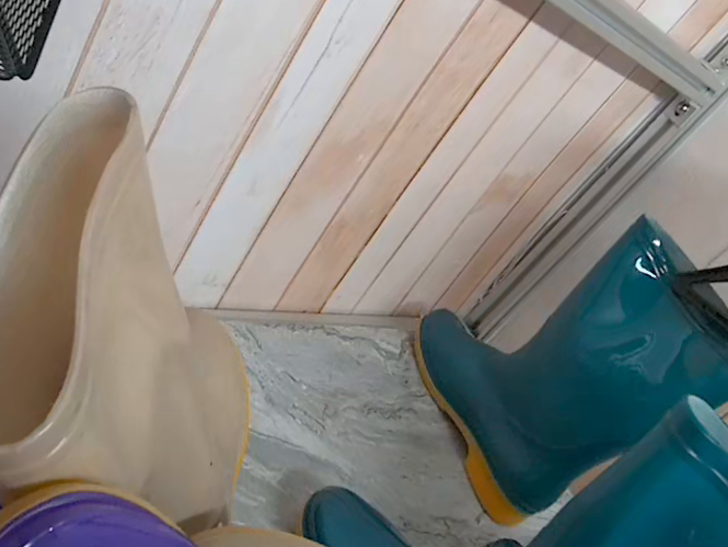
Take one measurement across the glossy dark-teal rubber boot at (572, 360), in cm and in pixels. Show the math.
True size ≈ 22.8 cm
Endpoints: (457, 428), (680, 297)
Size in pixels = √((680 - 457)² + (428 - 297)²) = 259 px
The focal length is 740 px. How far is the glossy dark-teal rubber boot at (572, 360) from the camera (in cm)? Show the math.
Distance = focal length · true size / size in pixels = 740 · 22.8 / 259 = 65.1 cm
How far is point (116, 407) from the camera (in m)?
0.262
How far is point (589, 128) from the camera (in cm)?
77.9
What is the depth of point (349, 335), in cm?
73.3
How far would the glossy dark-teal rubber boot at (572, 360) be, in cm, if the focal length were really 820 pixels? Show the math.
Distance = focal length · true size / size in pixels = 820 · 22.8 / 259 = 72.2 cm
